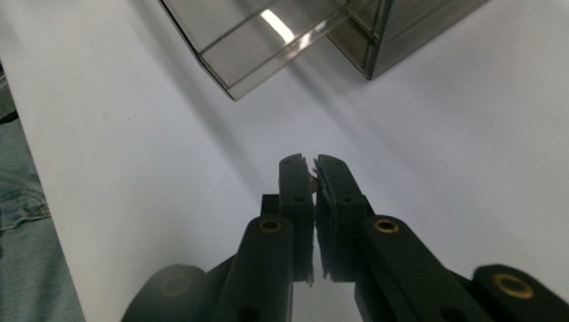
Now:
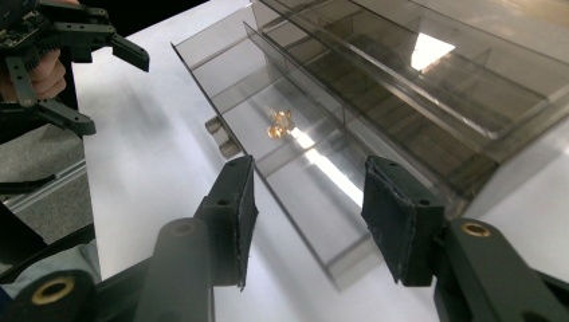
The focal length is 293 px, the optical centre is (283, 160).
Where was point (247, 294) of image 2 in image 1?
[173, 136]
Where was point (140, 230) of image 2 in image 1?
[58, 82]
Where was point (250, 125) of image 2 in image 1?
out of view
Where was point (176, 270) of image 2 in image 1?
on the gripper
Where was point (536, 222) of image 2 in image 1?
[478, 48]
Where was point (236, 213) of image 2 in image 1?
on the gripper
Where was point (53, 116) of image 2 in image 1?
out of view
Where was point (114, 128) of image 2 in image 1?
out of view
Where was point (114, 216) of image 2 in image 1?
[27, 70]
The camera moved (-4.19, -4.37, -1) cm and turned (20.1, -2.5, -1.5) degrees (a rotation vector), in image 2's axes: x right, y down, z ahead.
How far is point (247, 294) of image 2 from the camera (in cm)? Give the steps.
In image 1: (173, 136)
Lens distortion: small
Without the rotation = (173, 136) rotated by (-20.1, 2.5, 1.5) degrees = (184, 238)
Shift in x = 184 − 247 = -63 px
Pixels from centre = 184 − 283 = -99 px
Depth = (focal length × move right − pixels from centre × move ahead) ÷ shift = (293 × (-4.19) − (-99) × (-1)) ÷ (-63) = (-1227.67 − 99) ÷ (-63) = -1326.67 ÷ (-63) = 21.1 cm
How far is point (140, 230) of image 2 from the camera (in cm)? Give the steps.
In image 1: (58, 82)
Lens distortion: small
Without the rotation = (58, 82) rotated by (-20.1, 2.5, 1.5) degrees = (85, 182)
Shift in x = 85 − 140 = -55 px
Pixels from centre = 85 − 283 = -198 px
Depth = (focal length × move right − pixels from centre × move ahead) ÷ shift = (293 × (-4.19) − (-198) × (-1)) ÷ (-55) = (-1227.67 − 198) ÷ (-55) = -1425.67 ÷ (-55) = 25.9 cm
